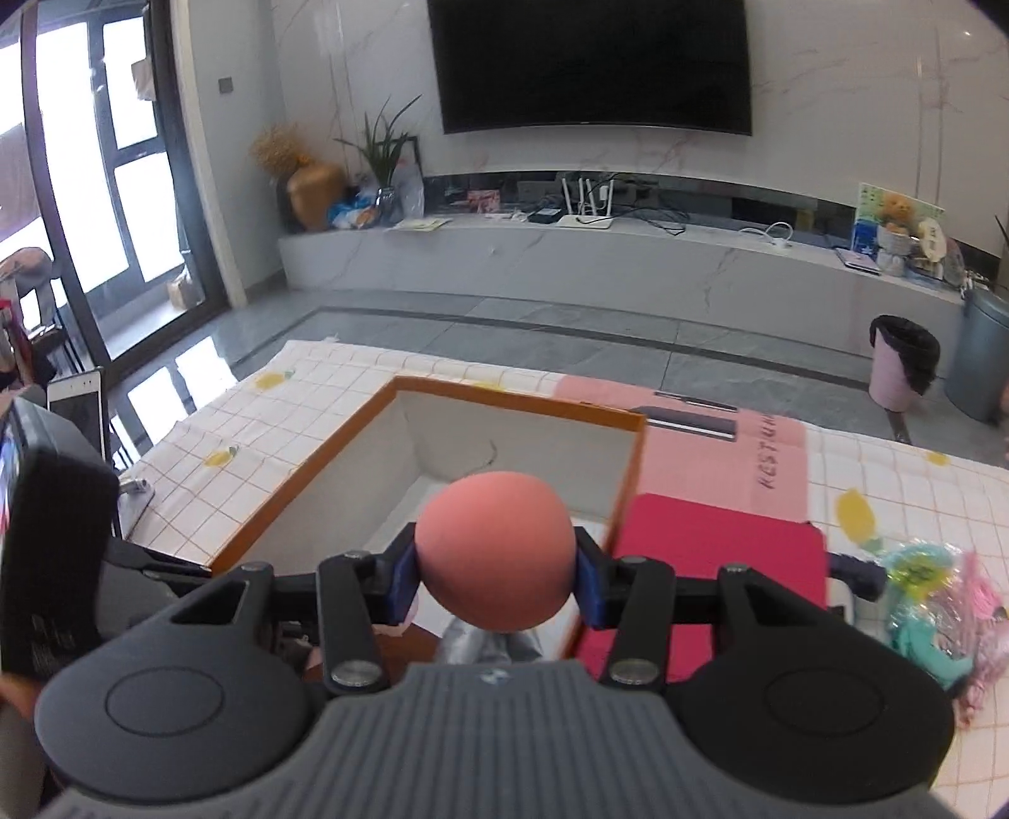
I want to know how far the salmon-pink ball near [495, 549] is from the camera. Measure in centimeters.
10.7 cm.
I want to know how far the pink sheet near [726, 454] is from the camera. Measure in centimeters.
42.3 cm.
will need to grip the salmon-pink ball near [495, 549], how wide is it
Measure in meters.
0.039 m.
